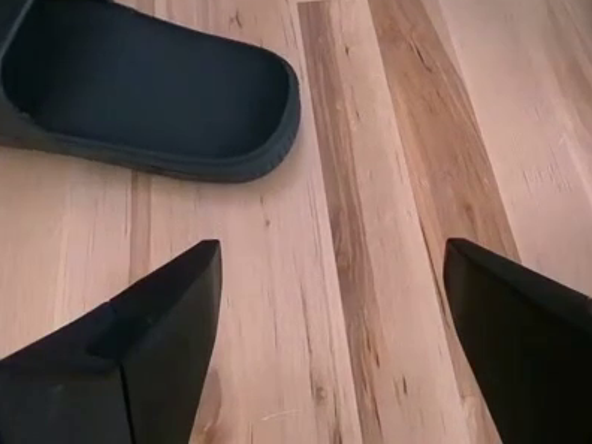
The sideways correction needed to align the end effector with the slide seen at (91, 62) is 0.117 m left.
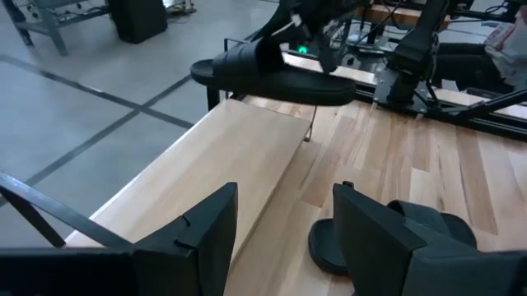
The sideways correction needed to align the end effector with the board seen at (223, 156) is 0.085 m left.
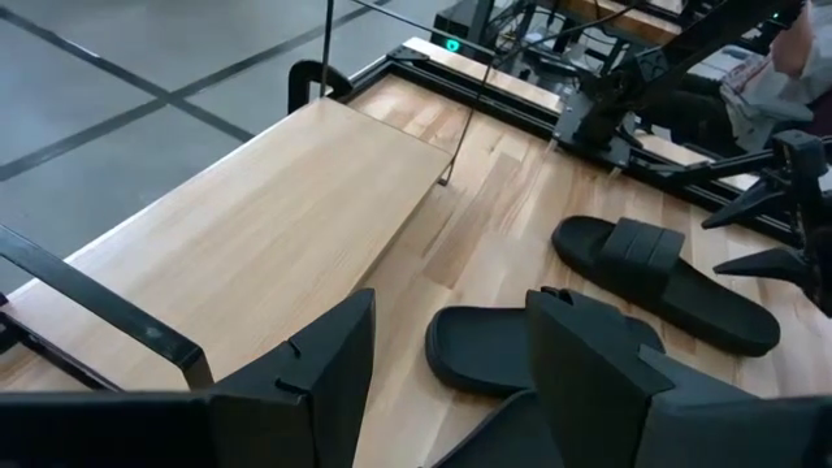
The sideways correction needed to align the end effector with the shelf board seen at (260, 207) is 0.170 m left.
